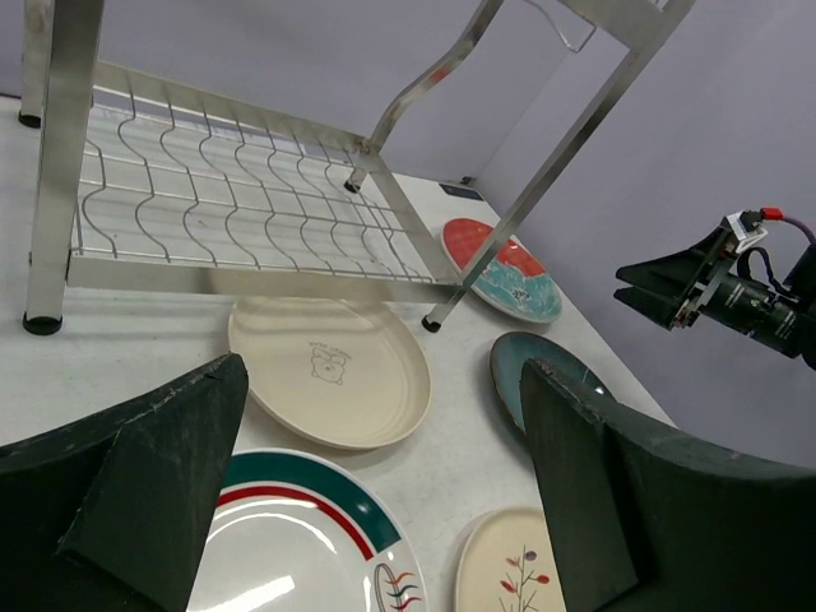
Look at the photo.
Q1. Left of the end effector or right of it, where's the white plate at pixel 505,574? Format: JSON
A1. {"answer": "right"}

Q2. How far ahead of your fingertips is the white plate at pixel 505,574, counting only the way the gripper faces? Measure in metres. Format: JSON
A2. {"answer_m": 0.009}

